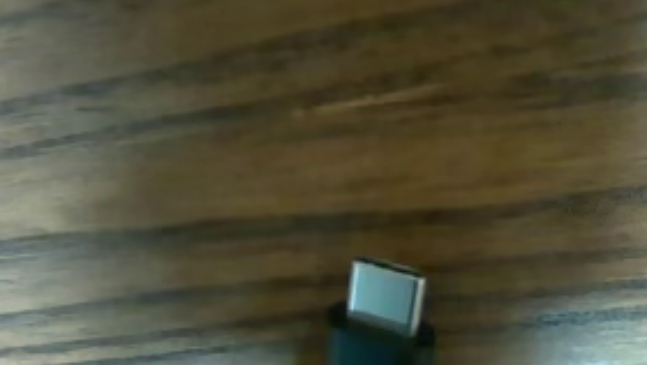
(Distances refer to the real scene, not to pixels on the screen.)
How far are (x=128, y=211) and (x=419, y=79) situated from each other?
3.5cm

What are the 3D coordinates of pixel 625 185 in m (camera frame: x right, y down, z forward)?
(0.032, 0.000, 0.077)

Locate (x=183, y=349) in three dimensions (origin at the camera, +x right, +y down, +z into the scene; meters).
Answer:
(-0.017, 0.020, 0.090)

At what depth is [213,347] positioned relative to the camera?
90 millimetres

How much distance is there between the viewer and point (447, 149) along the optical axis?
0.078 m

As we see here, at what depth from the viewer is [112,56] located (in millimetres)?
80

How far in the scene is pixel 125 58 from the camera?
0.080 m

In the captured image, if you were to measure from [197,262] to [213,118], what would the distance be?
17 mm

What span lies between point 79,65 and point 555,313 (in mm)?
58

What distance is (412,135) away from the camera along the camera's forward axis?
0.256 ft

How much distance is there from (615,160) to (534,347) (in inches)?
0.93

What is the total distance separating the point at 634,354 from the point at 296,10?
2.10 inches

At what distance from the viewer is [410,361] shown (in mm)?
82

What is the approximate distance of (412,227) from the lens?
0.267 feet

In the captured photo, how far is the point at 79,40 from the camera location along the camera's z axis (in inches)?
3.14

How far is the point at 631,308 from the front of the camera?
0.265ft

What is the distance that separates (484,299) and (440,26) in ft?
0.100

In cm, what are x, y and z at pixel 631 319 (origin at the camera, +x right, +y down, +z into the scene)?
(3.5, 1.5, 8.1)
